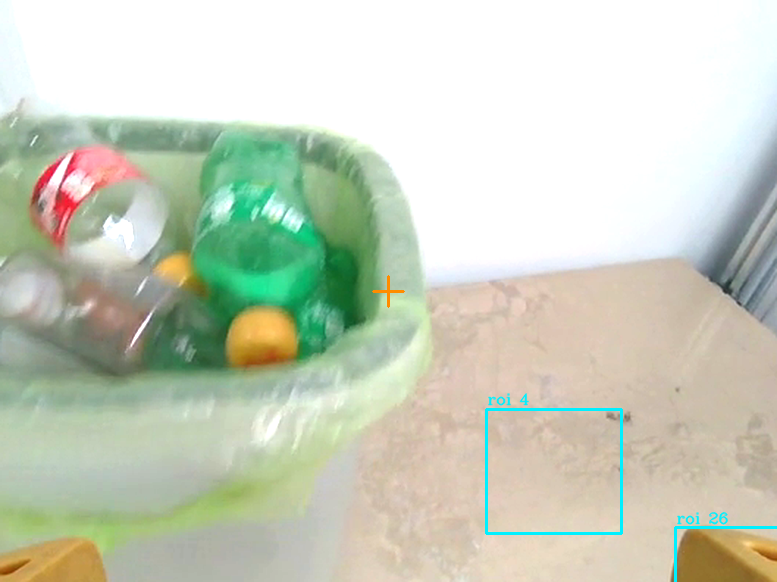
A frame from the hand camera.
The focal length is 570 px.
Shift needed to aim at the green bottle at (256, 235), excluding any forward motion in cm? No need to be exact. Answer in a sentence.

That's 6 cm left and 0 cm up.

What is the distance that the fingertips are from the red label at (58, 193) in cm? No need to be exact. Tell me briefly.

Around 28 cm, I'd say.

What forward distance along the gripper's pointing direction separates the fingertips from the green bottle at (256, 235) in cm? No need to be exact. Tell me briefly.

About 20 cm, forward only.

